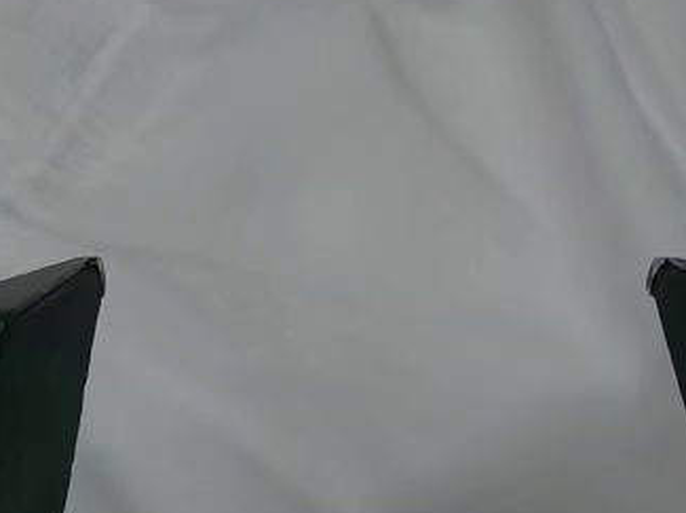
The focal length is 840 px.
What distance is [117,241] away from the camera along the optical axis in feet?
0.583

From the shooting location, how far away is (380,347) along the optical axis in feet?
0.545

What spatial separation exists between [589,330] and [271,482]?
0.234ft

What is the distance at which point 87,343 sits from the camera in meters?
0.098

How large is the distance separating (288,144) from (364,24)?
4.9 cm

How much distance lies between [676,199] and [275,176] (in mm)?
92

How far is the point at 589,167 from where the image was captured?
19.7 centimetres

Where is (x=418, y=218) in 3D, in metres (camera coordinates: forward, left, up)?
(0.187, -0.017, 0.009)

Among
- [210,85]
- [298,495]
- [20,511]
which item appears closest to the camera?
[20,511]

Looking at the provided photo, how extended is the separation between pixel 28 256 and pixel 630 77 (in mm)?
154

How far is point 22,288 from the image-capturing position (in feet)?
0.285

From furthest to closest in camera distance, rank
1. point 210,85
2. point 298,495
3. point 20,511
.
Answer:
point 210,85 → point 298,495 → point 20,511

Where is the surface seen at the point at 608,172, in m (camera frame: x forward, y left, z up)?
(0.197, -0.062, 0.020)

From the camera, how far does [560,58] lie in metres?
0.220

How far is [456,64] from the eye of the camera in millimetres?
217

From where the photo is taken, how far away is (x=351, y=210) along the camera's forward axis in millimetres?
187

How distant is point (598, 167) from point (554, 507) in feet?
0.280

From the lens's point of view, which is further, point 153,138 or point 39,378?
point 153,138

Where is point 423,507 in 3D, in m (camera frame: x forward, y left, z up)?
(0.146, -0.014, -0.044)

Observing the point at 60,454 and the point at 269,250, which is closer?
the point at 60,454

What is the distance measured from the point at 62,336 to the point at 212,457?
2.67 inches

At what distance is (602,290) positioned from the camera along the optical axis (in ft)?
0.580

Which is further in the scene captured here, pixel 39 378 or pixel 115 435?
pixel 115 435
